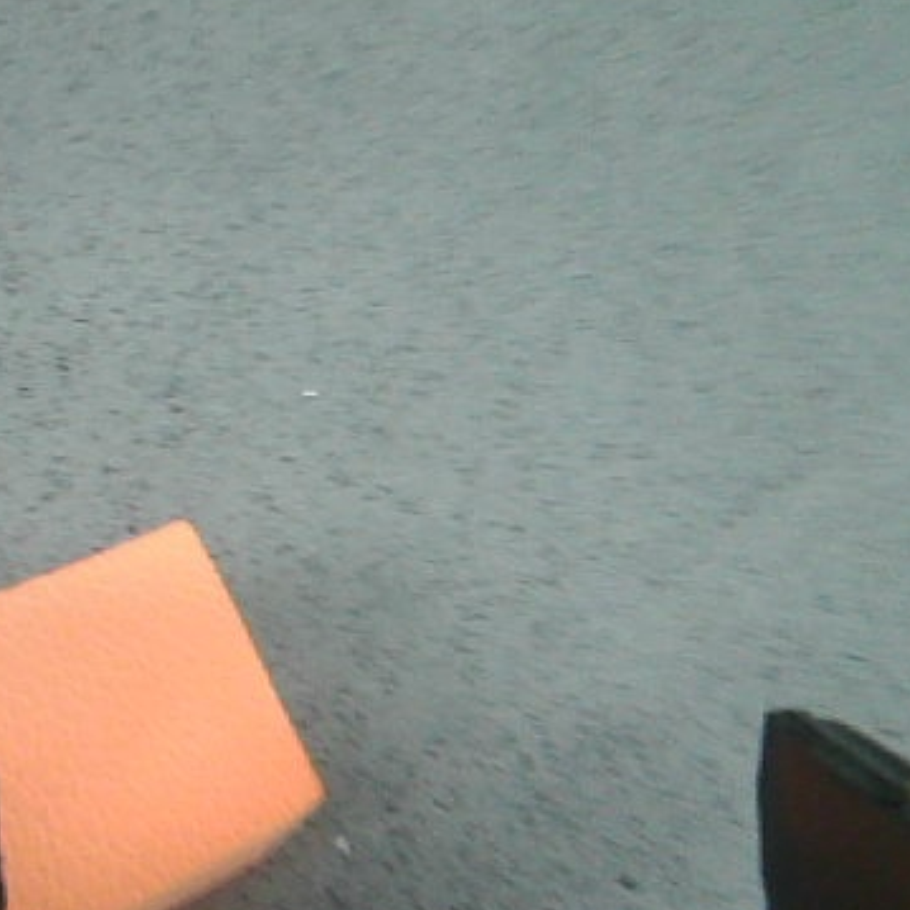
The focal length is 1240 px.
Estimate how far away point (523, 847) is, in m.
0.29
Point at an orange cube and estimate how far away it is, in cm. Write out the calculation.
Position in the image: (115, 698)
Endpoints: (25, 582), (169, 909)
Size in pixels = sqrt((169 - 25)^2 + (909 - 582)^2) = 357 px
Real size: about 6.1 cm
Depth = focal length * real size / size in pixels = 1240 * 6.1 / 357 = 21.2 cm
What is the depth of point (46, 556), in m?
0.29
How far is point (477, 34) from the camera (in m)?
0.40
